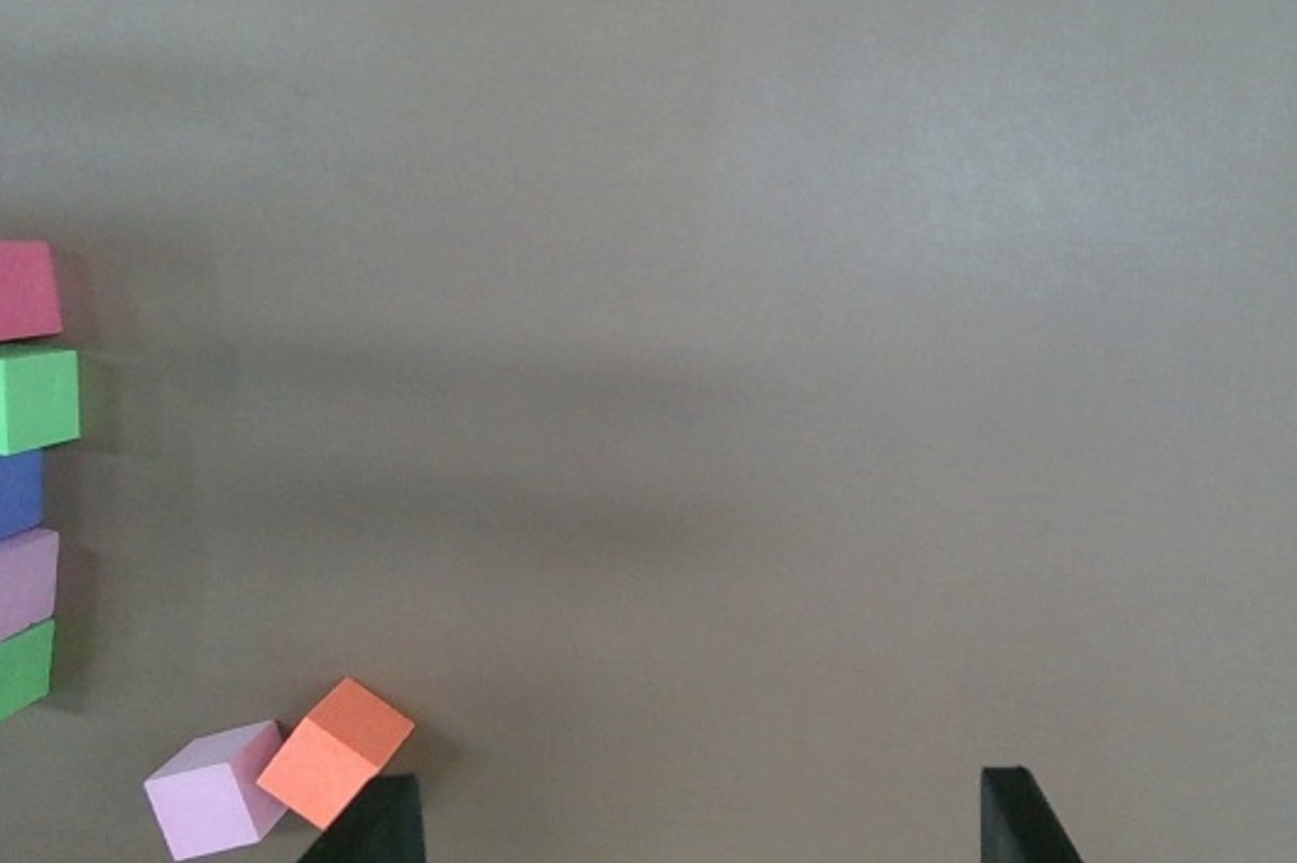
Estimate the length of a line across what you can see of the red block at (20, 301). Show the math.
Real span: about 6.2 cm
Edge pixels: (20, 241), (20, 339)
Span in the image = 339 - 241 = 98 px
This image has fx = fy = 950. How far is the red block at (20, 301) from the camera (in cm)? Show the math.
Distance from the camera = focal length * real span / span in the image = 950 * 6.2 / 98 = 60.1 cm
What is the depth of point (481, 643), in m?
0.66
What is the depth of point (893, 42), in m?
0.56
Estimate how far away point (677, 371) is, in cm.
61.3
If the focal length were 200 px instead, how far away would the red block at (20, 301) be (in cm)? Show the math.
Distance from the camera = focal length * real span / span in the image = 200 * 6.2 / 98 = 12.7 cm
